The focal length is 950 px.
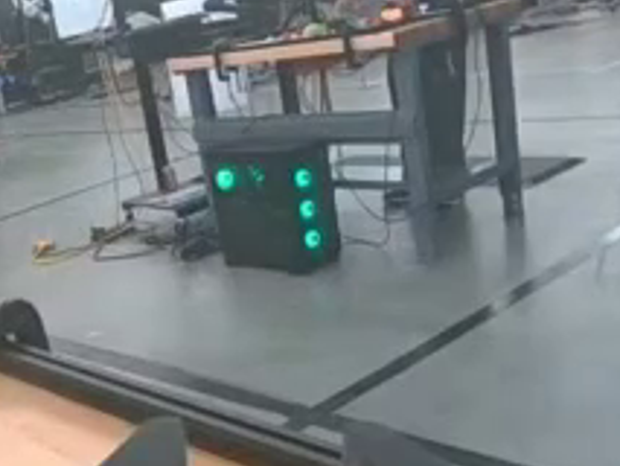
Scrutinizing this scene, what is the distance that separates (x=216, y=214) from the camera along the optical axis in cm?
396.1

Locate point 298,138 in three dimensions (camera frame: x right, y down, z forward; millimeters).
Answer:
(-64, -359, 3730)

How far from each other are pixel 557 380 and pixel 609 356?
0.198 m

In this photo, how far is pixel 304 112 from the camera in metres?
4.009

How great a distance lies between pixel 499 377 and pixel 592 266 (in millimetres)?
923

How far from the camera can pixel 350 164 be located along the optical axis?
163.42 inches

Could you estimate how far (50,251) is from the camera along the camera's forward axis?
4575 millimetres

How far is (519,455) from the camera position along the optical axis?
2222mm

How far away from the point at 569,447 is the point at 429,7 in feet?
6.391

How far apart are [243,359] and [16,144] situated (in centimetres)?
287.2

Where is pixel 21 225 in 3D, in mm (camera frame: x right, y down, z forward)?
(-1555, -42, 4909)

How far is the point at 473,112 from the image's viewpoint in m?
4.163

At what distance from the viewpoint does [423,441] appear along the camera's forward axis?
2368 mm

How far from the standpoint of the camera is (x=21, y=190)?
17.171ft

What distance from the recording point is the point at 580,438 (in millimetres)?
2273

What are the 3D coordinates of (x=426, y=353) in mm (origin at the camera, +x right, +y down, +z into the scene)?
(337, 370, 2895)

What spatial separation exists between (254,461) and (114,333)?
10.071ft
